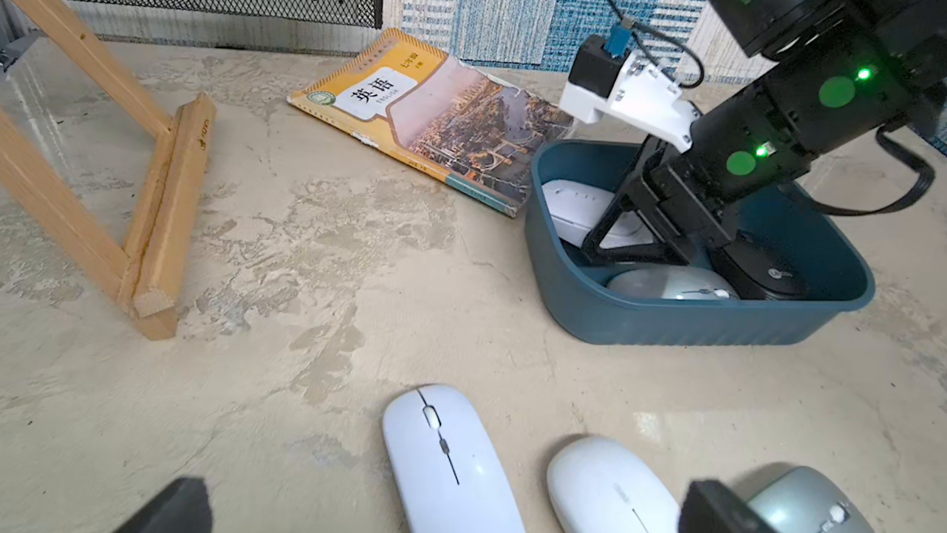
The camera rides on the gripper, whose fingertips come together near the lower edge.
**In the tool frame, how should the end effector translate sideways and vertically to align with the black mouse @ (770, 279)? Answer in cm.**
24.8 centimeters right / 12.3 centimeters down

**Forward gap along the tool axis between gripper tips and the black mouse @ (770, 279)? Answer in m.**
around 0.260 meters

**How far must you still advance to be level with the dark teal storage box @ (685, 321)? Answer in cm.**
around 20.9 centimeters

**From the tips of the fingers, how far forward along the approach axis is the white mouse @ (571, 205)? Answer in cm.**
around 31.1 centimeters

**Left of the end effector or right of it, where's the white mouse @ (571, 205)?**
right

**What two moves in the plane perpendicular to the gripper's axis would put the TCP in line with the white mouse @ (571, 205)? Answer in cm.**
10.0 centimeters right / 8.8 centimeters down

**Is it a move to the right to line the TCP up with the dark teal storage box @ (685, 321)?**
yes

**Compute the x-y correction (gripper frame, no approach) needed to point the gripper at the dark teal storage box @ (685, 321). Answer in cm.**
15.9 centimeters right / 12.1 centimeters down

